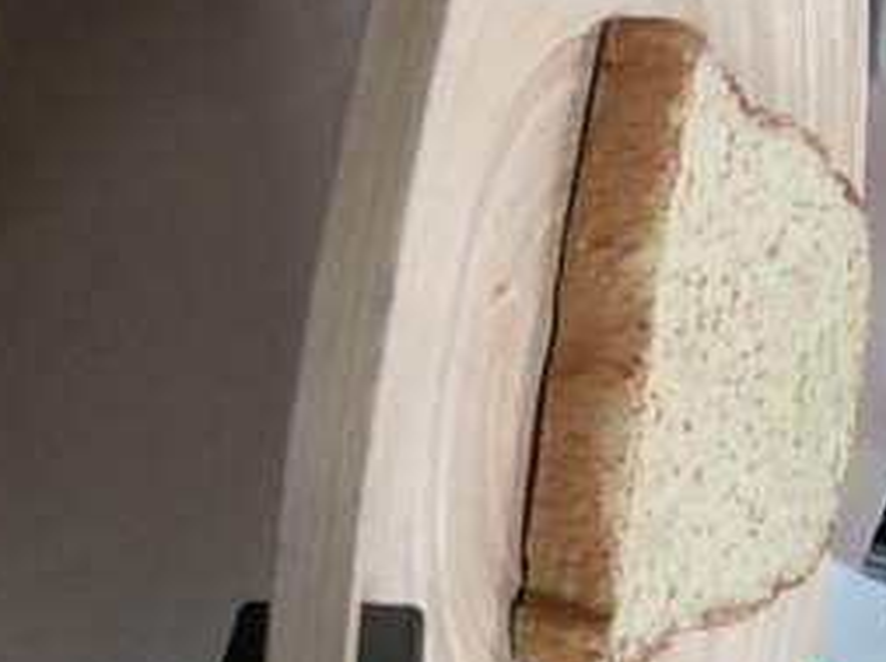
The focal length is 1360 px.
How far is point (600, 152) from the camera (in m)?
0.239
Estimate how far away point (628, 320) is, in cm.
23.6
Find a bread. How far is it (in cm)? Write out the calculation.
Position in the image: (698, 397)
Opposite edges: (666, 642), (742, 94)
Apparent size = √((742 − 666)² + (642 − 94)²) = 553 px
Physical size ≈ 10.6 cm
Distance = focal length × physical size / apparent size = 1360 × 10.6 / 553 = 26.1 cm
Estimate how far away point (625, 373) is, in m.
0.235
